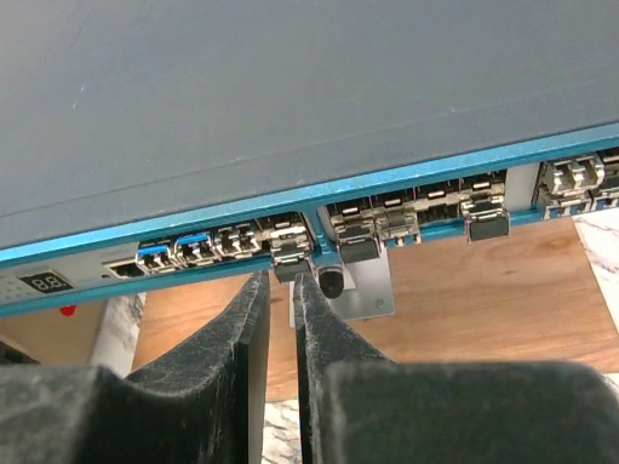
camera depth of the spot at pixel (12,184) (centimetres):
18.3
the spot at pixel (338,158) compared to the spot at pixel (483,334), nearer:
spot at pixel (338,158)
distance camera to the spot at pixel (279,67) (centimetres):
18.1
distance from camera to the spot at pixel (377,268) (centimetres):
46.1
